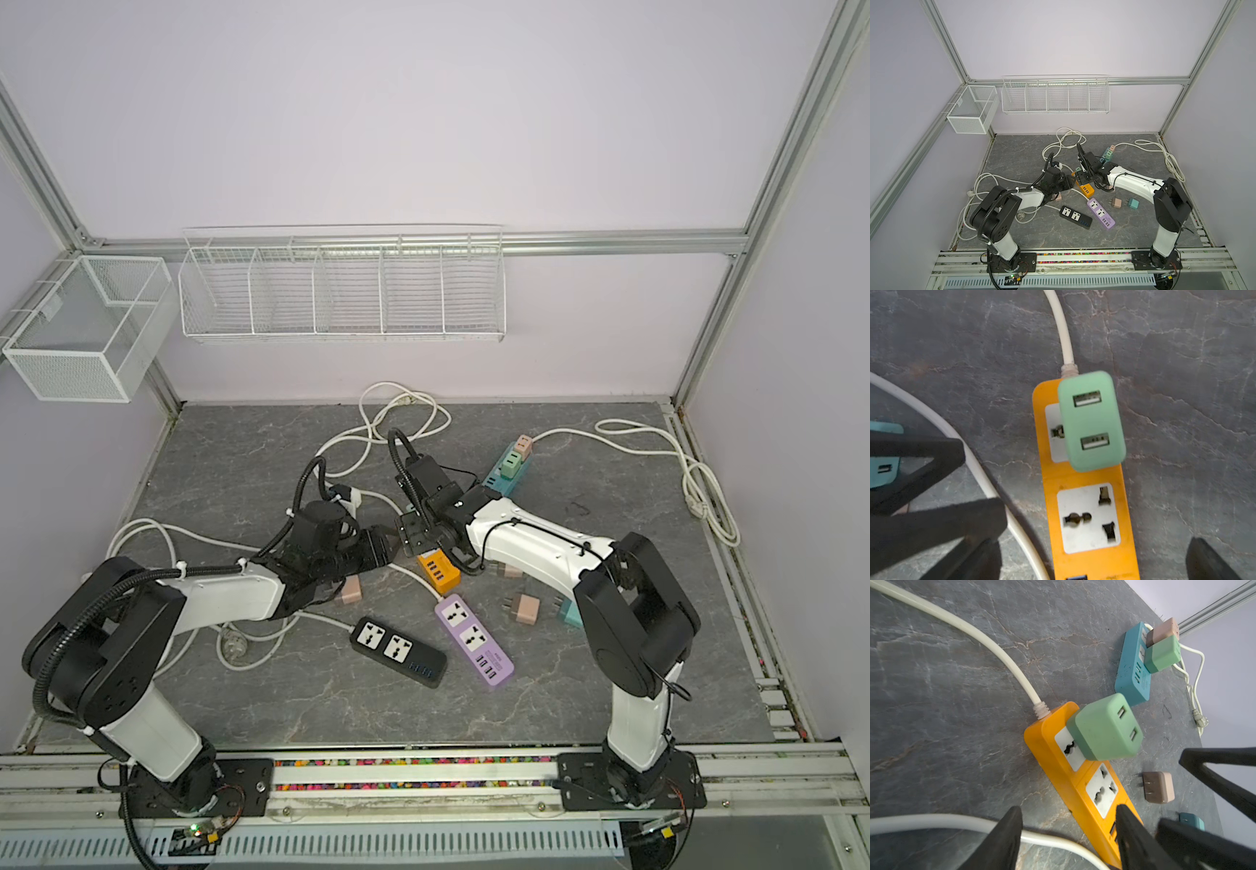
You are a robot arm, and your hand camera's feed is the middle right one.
Tell me the along-axis distance from the gripper's tips to the orange power strip near (1089, 567).
=> 33 mm
What distance is the mint-green plug near (1091, 421) from the robot's fingertips?
=> 48 mm
How much should the claw move across and up or down to aim at the orange power strip near (1089, 567)?
=> left: 0 mm, down: 58 mm
